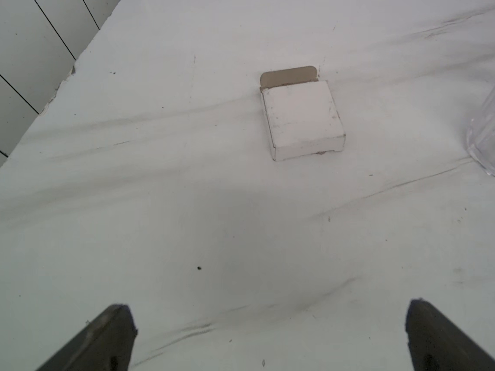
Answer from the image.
[request] Does the white carton at pixel 303,120 fit in 10 centimetres of space side to side?
[reply] Yes.
[request] From this vantage point, how far off is the white carton at pixel 303,120?
[reply] Its depth is about 23.9 centimetres.
